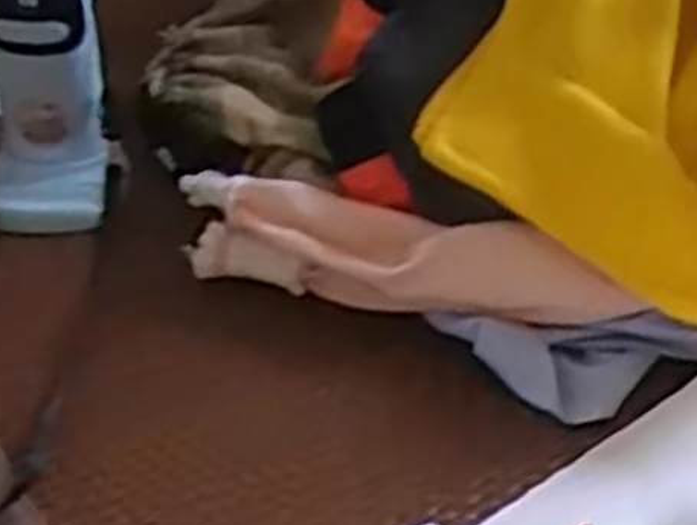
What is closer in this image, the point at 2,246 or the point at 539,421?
the point at 539,421

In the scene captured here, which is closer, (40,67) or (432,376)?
(432,376)

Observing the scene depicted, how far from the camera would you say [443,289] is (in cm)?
46.5

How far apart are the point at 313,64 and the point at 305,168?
73mm

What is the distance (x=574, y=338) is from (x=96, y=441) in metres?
0.191

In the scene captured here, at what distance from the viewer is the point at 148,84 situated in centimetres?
57.5

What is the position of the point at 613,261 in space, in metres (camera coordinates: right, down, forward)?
(0.110, 0.000, 0.465)

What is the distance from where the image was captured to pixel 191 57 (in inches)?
22.32

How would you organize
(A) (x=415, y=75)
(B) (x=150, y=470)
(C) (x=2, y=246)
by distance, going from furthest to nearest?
(C) (x=2, y=246) → (A) (x=415, y=75) → (B) (x=150, y=470)

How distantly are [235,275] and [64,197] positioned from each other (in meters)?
0.091

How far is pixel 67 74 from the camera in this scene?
1.696 feet

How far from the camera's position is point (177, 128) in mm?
547

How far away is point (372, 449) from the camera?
1.435 ft

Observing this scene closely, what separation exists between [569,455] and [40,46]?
285 mm

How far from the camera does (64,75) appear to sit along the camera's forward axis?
0.519 metres

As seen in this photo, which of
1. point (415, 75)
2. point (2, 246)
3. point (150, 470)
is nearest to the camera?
point (150, 470)

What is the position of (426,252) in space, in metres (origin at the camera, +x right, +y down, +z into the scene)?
(0.032, -0.004, 0.463)

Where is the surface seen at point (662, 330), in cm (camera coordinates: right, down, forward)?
(13.1, 2.9, 46.5)

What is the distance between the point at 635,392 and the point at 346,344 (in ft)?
0.396

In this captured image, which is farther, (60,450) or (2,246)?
(2,246)

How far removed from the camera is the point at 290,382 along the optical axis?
45.9cm

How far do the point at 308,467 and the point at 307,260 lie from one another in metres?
0.092

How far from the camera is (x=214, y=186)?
1.653ft
